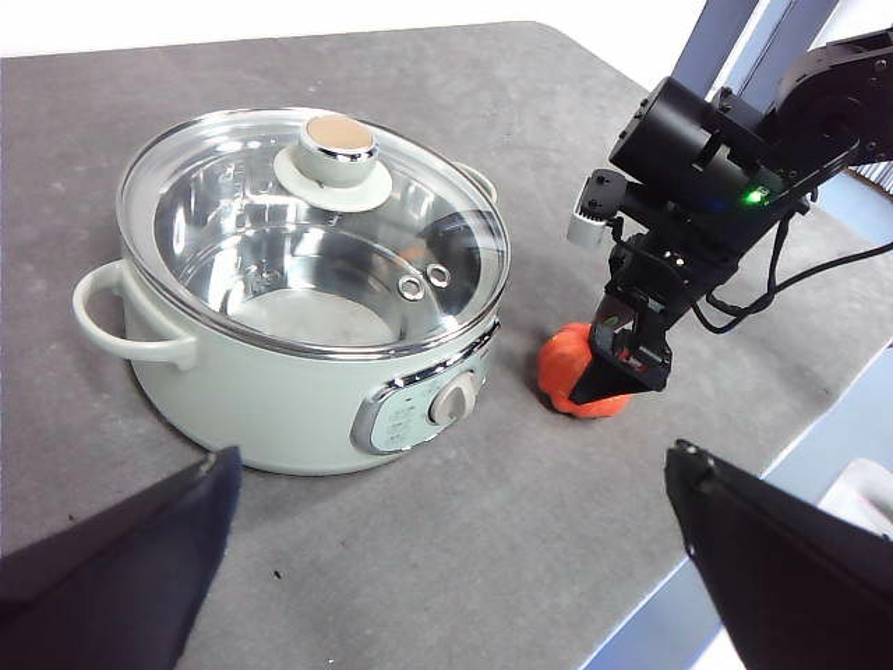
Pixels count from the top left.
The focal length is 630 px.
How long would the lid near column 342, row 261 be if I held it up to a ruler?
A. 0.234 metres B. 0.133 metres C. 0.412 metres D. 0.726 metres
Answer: A. 0.234 metres
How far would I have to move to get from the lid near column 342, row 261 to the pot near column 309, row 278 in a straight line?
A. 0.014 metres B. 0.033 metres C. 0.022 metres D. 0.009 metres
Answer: B. 0.033 metres
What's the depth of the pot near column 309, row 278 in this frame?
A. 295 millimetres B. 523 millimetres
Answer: B. 523 millimetres
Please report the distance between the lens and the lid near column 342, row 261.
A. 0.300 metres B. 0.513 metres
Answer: B. 0.513 metres
